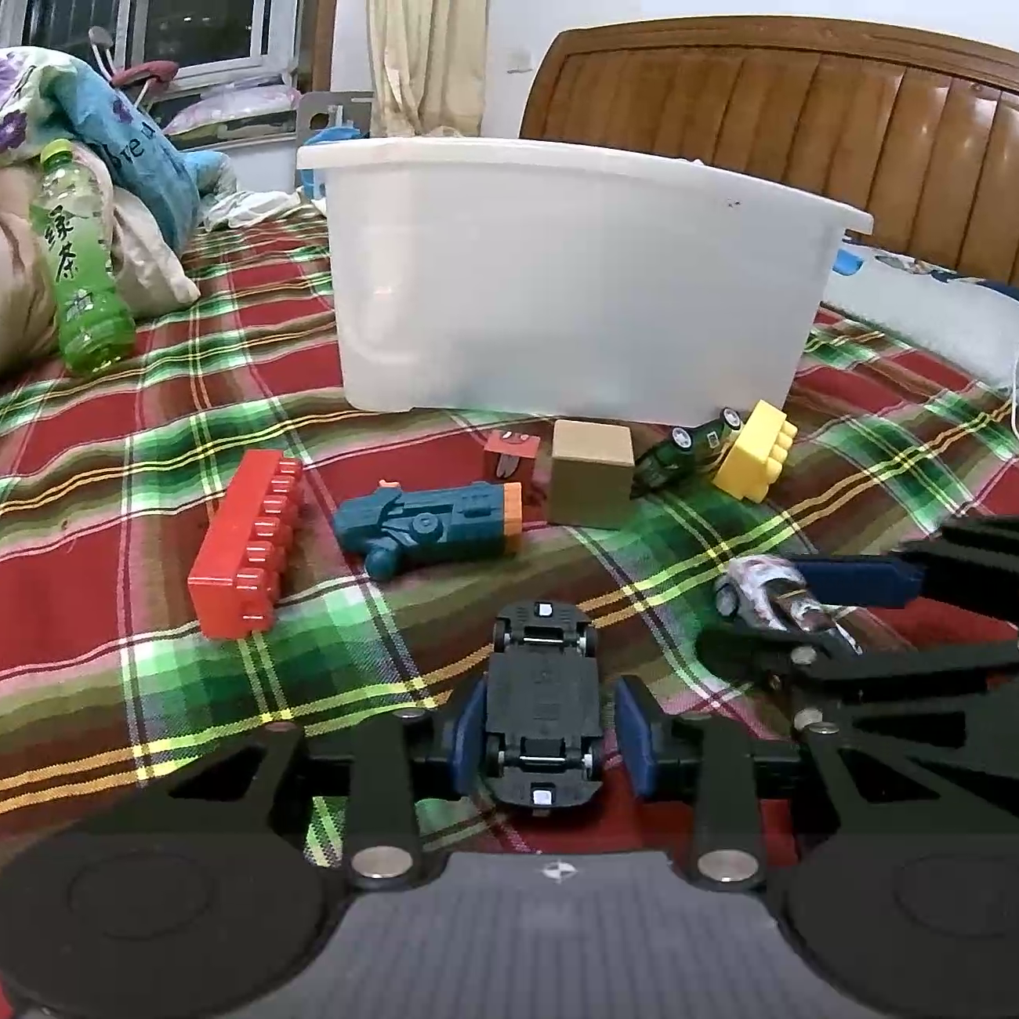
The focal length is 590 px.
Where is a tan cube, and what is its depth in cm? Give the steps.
Pixel: (591, 469)
Endpoints: (587, 527), (595, 423)
Apparent span = sqrt((595 - 587)^2 + (527 - 423)^2) = 104 px
Actual span: about 3.9 cm
Distance from the camera = focal length * actual span / apparent span = 590 * 3.9 / 104 = 22.1 cm
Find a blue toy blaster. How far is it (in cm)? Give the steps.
Pixel: (432, 525)
Endpoints: (339, 543), (521, 503)
Apparent span = sqrt((521 - 339)^2 + (543 - 503)^2) = 186 px
Actual span: about 6.1 cm
Distance from the camera = focal length * actual span / apparent span = 590 * 6.1 / 186 = 19.3 cm
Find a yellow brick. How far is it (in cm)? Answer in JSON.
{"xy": [755, 448], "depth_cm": 22.3}
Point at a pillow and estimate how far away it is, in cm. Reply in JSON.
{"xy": [954, 313], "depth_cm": 49.3}
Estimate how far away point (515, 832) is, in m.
0.130
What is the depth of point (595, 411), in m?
0.288
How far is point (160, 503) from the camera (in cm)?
20.2
